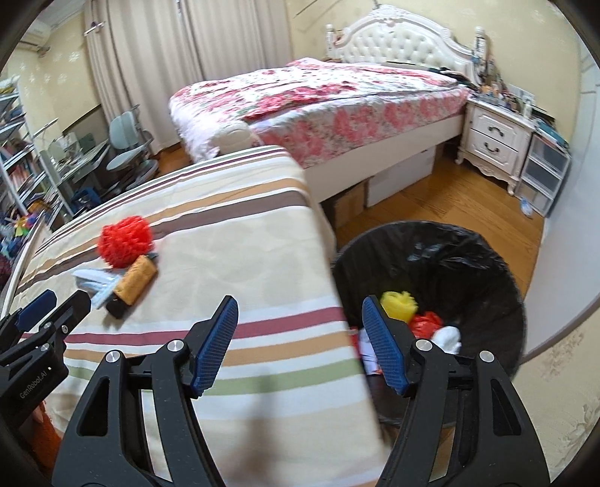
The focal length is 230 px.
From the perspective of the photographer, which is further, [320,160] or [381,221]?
[381,221]

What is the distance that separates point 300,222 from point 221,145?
1.331ft

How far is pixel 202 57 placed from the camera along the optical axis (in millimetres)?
1834

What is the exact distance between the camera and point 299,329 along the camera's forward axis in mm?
151

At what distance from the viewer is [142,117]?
1880mm

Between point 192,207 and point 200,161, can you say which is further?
point 200,161

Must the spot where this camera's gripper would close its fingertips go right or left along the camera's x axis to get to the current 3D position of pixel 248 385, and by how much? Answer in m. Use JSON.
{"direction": "left", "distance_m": 0.035}

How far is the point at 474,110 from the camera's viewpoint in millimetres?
1043

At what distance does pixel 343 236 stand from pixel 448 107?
1036mm

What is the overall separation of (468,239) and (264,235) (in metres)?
0.269

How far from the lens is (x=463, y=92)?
3.298 feet

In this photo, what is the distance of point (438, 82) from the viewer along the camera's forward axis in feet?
3.121

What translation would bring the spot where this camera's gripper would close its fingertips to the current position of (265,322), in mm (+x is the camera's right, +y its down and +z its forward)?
(-27, 21, 28)

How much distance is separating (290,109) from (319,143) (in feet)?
0.490

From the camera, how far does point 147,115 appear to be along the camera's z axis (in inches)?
75.22

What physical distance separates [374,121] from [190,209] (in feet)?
2.551

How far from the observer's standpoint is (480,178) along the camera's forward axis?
127.1 cm

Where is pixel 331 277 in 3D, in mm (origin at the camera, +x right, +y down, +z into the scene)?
(25, 29, 185)

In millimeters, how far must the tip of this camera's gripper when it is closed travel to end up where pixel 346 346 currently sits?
45

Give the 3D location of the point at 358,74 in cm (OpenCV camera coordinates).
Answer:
(33.9, -99.1, 107.3)

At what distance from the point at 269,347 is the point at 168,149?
9.665 ft

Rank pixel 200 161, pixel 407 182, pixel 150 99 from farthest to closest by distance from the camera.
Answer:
pixel 150 99 > pixel 407 182 > pixel 200 161

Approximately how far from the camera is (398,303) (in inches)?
11.22

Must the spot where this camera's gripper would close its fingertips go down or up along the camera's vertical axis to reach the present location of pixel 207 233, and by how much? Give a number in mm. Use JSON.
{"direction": "up", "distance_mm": 46}

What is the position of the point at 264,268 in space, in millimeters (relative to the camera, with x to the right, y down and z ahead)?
(-31, 22, 191)

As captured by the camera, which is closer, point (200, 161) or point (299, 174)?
point (299, 174)

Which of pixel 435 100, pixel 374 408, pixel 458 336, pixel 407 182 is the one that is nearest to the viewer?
pixel 374 408
